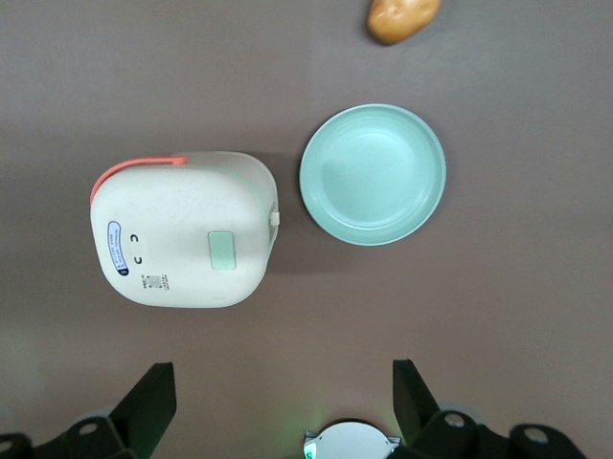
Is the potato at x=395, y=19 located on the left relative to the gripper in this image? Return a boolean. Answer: False
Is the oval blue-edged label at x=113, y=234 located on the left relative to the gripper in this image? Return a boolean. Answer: True
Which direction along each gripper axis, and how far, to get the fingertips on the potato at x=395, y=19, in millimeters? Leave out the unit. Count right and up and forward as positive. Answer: 105, 260, 303
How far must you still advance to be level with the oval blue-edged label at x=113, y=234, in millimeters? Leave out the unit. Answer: 235
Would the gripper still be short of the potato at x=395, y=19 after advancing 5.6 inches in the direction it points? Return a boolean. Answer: True
